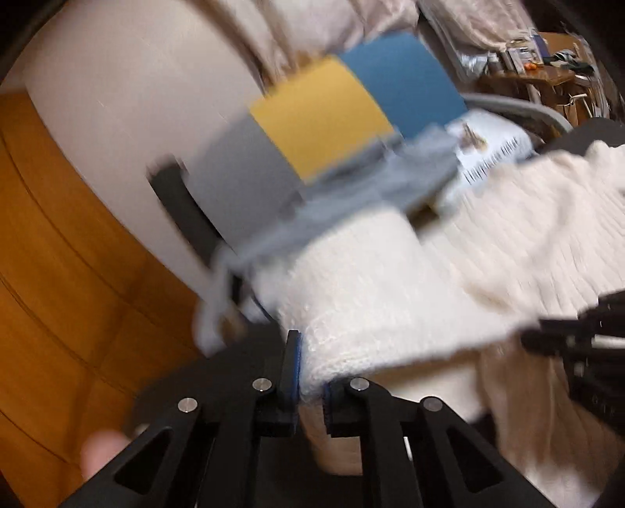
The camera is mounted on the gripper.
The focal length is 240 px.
Relative to the camera, the point at column 198, row 285 is deeper than the point at column 231, row 97 by fifty-five centimetres.
The point at column 347, row 98 and the point at column 224, row 90 differ in depth, and the closer of them is the point at column 347, row 98.
The camera is separated from the point at column 131, row 355 by seventy-three centimetres.
The point at column 248, row 255 sits seventy-four centimetres from the camera.
The point at column 231, row 97 and the point at column 155, row 178 sit about forty-eight centimetres from each other.
Measured point to point, the point at column 198, row 285 and the point at column 248, row 255 are seventy-seven centimetres apart.
